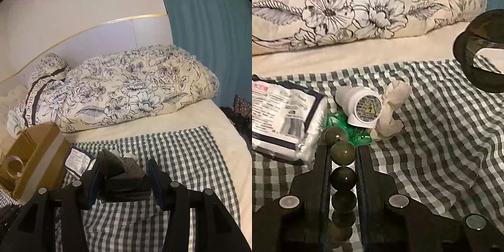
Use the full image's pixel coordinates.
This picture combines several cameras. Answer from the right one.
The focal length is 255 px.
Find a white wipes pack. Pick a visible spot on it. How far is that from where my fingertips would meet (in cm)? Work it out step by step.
Where the fingertips would meet: at (339, 155), depth ≈ 13.1 cm
White wipes pack: at (277, 120), depth ≈ 30.4 cm
Forward = object depth - fingertip depth = 30.4 - 13.1 = 17.3 cm
Right of the fingertips ≈ -7.8 cm
Down from the fingertips ≈ 0.4 cm
Distance = sqrt(forward^2 + right^2 + down^2) = sqrt(17.3^2 + (-7.8)^2 + 0.4^2) = 19.0 cm
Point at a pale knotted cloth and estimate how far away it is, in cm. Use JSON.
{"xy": [389, 110], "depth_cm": 30.1}
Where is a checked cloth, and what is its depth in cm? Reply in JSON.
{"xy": [475, 157], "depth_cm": 28.8}
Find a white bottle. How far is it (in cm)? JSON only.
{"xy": [361, 103], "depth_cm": 28.8}
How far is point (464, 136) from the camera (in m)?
0.326
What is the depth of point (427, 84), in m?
0.405
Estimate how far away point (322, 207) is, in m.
0.075
